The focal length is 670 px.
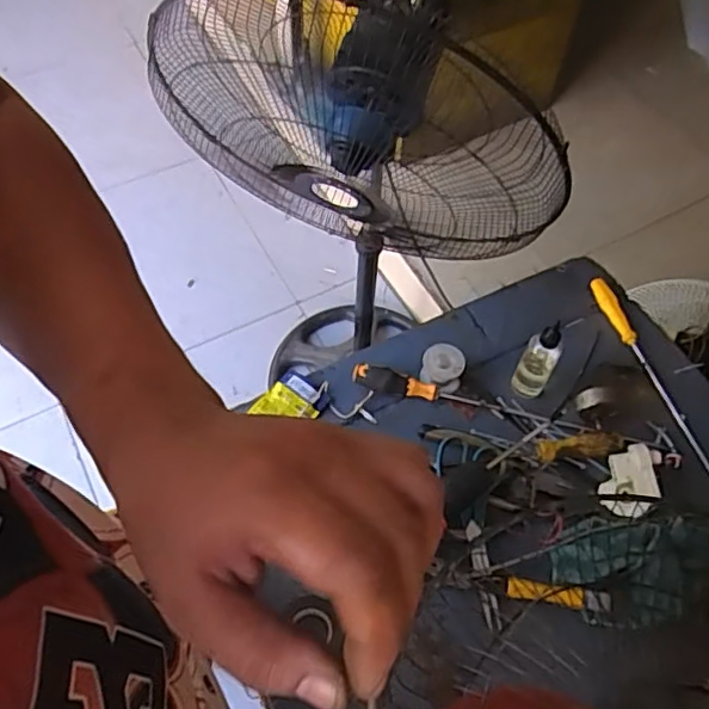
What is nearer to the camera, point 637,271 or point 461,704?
point 461,704

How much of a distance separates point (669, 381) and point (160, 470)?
779mm

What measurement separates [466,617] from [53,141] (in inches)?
22.65

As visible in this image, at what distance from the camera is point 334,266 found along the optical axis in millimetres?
1740

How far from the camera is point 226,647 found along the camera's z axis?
0.22m

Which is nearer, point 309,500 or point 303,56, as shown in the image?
point 309,500

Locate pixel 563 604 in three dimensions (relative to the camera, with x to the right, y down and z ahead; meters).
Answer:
(0.220, 0.262, 0.705)

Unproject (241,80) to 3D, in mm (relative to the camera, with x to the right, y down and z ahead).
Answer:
(-135, -329, 799)

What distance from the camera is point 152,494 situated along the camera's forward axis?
0.829 ft

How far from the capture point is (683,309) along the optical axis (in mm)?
1384

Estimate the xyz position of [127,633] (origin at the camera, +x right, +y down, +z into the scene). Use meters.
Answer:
(-0.107, 0.131, 0.317)

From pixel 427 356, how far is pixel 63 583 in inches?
23.76

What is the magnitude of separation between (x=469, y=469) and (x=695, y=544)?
0.25 meters

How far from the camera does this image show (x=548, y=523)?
74.5 cm

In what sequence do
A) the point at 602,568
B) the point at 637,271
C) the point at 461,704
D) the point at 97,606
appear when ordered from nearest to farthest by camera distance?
the point at 97,606 → the point at 461,704 → the point at 602,568 → the point at 637,271

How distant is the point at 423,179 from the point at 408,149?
2.87 inches

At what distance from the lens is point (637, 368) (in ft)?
2.82

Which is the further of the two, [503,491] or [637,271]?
[637,271]

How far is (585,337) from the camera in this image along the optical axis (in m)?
0.90

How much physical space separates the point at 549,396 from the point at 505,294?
0.17m

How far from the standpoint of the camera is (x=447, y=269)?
155.0 centimetres

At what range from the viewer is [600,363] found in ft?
2.81

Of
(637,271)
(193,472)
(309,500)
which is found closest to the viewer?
(309,500)
